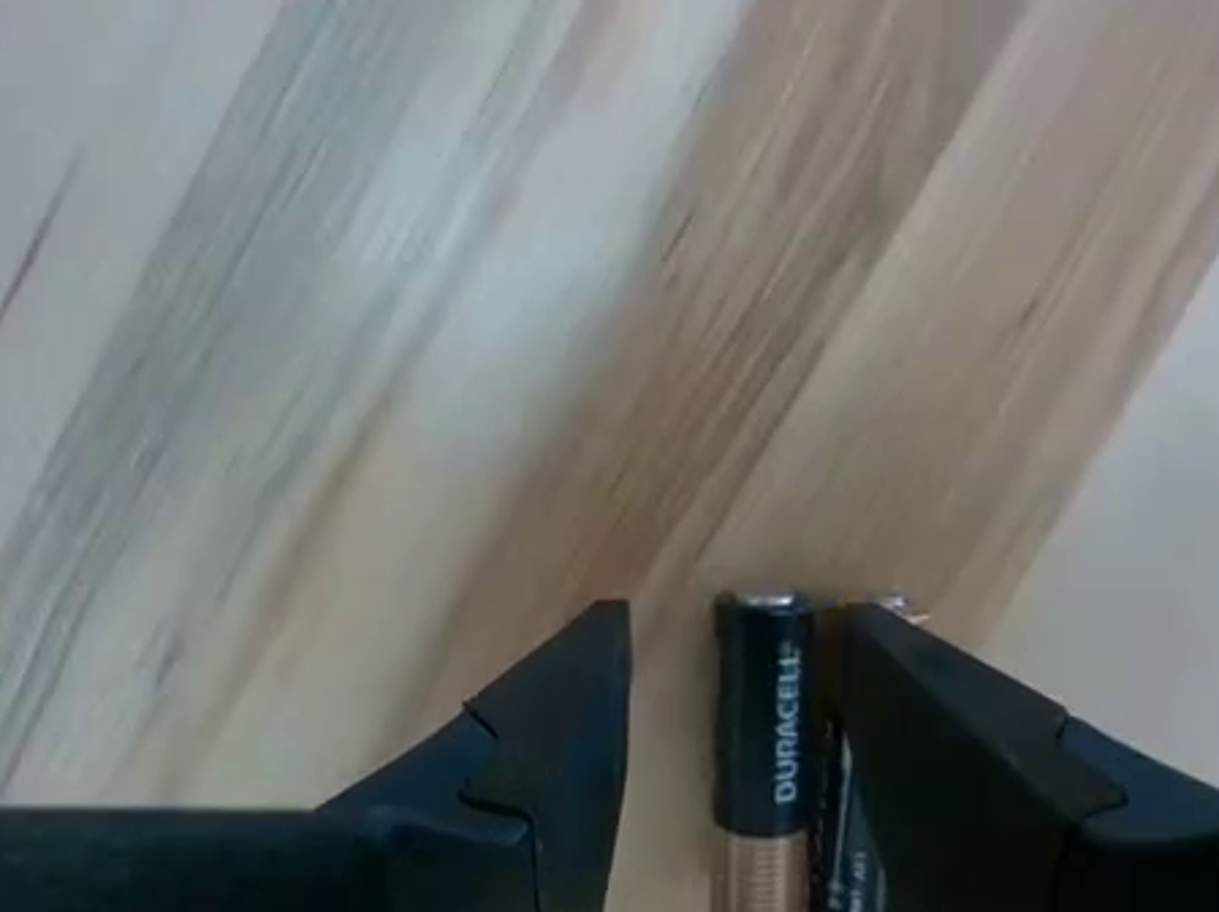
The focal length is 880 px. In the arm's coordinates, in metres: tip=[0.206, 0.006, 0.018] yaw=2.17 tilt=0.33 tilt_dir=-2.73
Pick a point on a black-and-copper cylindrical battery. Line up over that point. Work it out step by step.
Black-and-copper cylindrical battery: at (764, 802)
Going straight down, the gripper lands at: (727, 632)
Error right in the picture ~ 0.005 m
Error up in the picture ~ -0.024 m
Picture right, in the arm's axes = (cos(yaw), sin(yaw)) = (cos(2.17), sin(2.17)) = (-0.564, 0.826)
Picture up, in the arm's axes = (-sin(yaw), cos(yaw)) = (-0.826, -0.564)
Move = error right * picture right + error up * picture up = 0.005 * (-0.564, 0.826) + (-0.024) * (-0.826, -0.564) = (0.017, 0.018) m
Target = tip + move = (0.206, 0.006) + (0.017, 0.018) = (0.223, 0.024) m
Distance to move = sqrt(0.017**2 + 0.018**2) = 0.025 m
Already lined up (within 0.02 m)? 0.025 >= 0.02, so no
